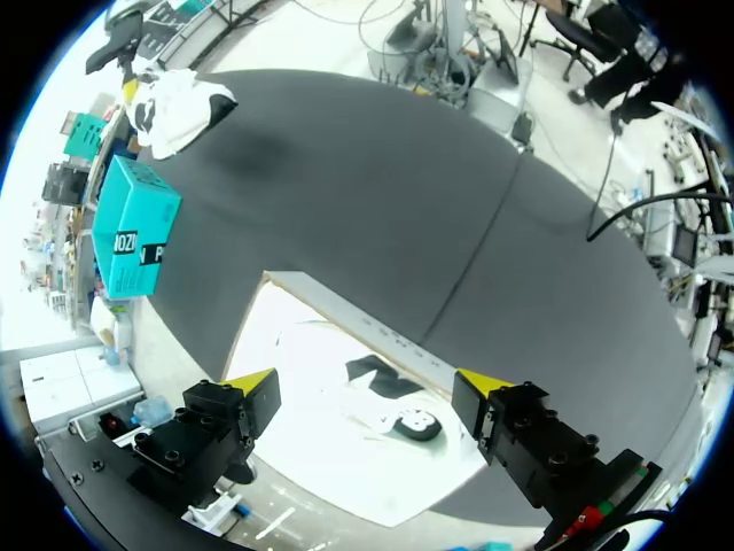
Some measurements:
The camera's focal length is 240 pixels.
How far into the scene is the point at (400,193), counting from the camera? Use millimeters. 340 millimeters
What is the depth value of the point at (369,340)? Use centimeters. 26.3 centimeters
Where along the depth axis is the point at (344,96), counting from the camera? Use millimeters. 355 millimeters
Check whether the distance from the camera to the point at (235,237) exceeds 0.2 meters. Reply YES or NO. YES
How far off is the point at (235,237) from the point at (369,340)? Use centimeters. 32.4 centimeters
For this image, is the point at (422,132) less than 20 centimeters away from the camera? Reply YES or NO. NO
